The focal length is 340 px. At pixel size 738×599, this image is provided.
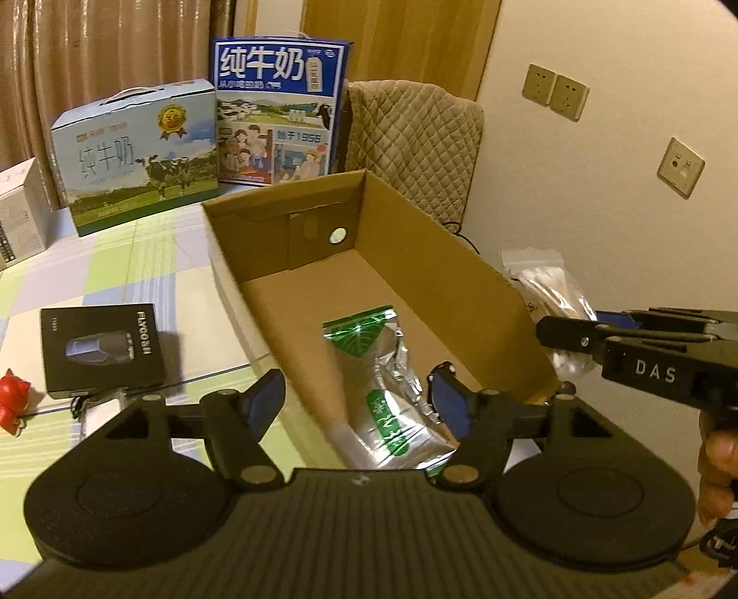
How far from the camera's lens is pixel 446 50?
0.65m

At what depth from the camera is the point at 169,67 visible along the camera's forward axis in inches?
37.91

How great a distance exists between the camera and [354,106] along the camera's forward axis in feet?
1.96

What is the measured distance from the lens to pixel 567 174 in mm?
639

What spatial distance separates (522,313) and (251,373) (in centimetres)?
27.3

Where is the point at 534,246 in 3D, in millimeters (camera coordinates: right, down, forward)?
(434, -117, 777)

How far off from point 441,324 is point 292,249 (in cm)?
20.7

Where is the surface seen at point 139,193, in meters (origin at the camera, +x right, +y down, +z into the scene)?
(-0.362, -0.163, 0.462)

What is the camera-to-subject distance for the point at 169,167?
467 mm

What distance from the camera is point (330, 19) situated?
499 millimetres

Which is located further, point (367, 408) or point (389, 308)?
point (389, 308)

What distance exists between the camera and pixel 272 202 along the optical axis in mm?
370

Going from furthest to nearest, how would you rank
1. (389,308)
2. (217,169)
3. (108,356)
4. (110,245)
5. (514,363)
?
1. (217,169)
2. (110,245)
3. (389,308)
4. (514,363)
5. (108,356)

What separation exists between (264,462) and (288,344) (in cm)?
31.3

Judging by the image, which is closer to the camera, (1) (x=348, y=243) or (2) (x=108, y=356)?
(2) (x=108, y=356)

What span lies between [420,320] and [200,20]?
1.30 metres

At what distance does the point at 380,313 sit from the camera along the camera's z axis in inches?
14.70

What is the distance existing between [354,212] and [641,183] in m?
0.57

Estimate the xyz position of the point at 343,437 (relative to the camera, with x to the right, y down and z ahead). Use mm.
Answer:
(-15, 129, 289)

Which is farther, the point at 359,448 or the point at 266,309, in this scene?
the point at 266,309

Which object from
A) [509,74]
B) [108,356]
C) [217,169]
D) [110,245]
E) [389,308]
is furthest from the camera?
[509,74]

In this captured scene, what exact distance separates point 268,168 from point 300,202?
23.6 centimetres

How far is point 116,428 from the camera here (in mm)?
67
